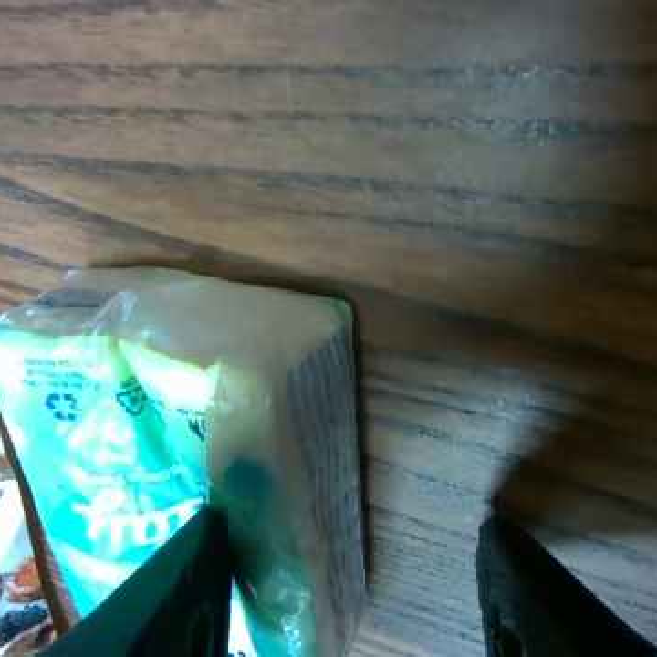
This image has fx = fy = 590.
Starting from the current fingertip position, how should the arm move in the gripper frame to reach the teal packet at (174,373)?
Left 0.025 metres, up 0.033 metres, back 0.004 metres.
